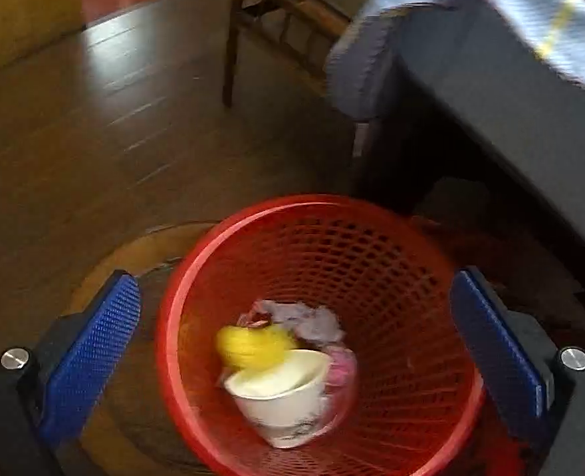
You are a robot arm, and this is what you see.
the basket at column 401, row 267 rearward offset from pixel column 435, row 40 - 9.9 centimetres
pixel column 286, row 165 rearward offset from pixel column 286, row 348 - 64.9 centimetres
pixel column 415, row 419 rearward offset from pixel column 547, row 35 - 14.0 centimetres
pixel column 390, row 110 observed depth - 30.0 centimetres
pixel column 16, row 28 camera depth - 106.1 centimetres
